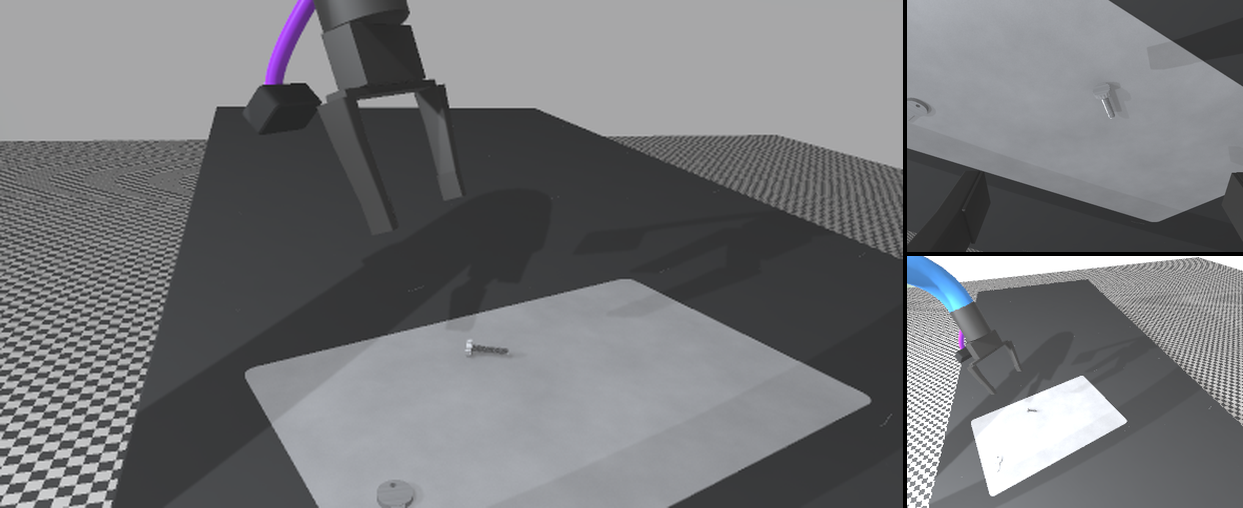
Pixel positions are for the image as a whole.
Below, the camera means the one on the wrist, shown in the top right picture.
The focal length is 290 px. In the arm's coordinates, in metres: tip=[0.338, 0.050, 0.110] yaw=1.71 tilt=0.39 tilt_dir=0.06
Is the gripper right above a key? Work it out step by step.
Key: at (916, 108)
Where the gripper would land: (1102, 36)
Gap right in the image ≈ -0.164 m
Gap up in the image ≈ -0.074 m
Image right, in the arm's axes = (cos(yaw), sin(yaw)) = (cos(1.71), sin(1.71)) = (-0.139, 0.990)
Image up, in the arm's axes = (-sin(yaw), cos(yaw)) = (-0.990, -0.139)
Move = gap right × image right + gap up × image up = -0.164 × (-0.139, 0.990) + (-0.074) × (-0.990, -0.139) = (0.096, -0.152) m
Target = tip + move = (0.338, 0.050) + (0.096, -0.152) = (0.434, -0.102) m
Distance to move = √(0.096² + (-0.152)²) = 0.180 m
Lined up (within 0.02 m)? 0.180 ≥ 0.02, so no
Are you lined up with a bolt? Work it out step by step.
Bolt: at (1103, 94)
Where the gripper would land: (1102, 36)
Gap right in the image ≈ 0.003 m
Gap up in the image ≈ -0.043 m
Image right, in the arm's axes = (cos(yaw), sin(yaw)) = (cos(1.71), sin(1.71)) = (-0.139, 0.990)
Image up, in the arm's axes = (-sin(yaw), cos(yaw)) = (-0.990, -0.139)
Move = gap right × image right + gap up × image up = 0.003 × (-0.139, 0.990) + (-0.043) × (-0.990, -0.139) = (0.042, 0.009) m
Target = tip + move = (0.338, 0.050) + (0.042, 0.009) = (0.380, 0.059) m
Distance to move = √(0.042² + 0.009²) = 0.043 m
Lined up (within 0.02 m)? 0.043 ≥ 0.02, so no
